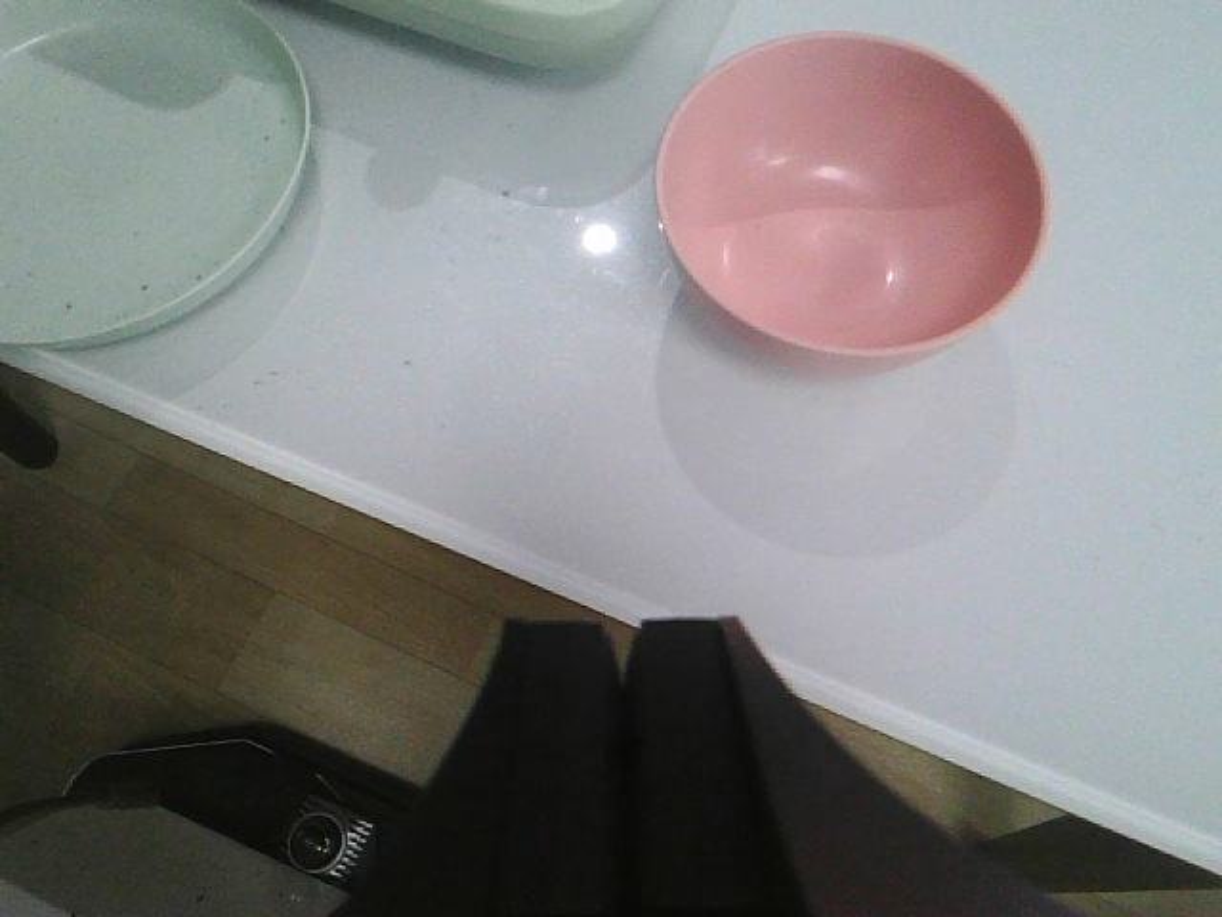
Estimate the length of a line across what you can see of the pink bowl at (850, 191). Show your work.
Real size ≈ 13.3 cm
Edge pixels: (659, 156), (1041, 232)
Size in the image = √((1041 - 659)² + (232 - 156)²) = 389 px
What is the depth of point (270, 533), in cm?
119.2
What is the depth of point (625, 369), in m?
0.367
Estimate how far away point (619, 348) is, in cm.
37.0
